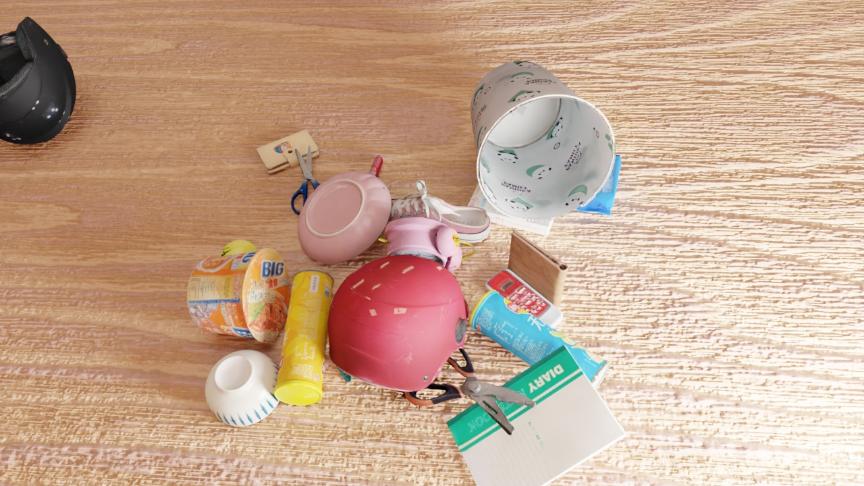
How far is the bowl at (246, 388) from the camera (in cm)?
94.1
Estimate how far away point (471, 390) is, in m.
0.907
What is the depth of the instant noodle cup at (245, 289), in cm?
100.1
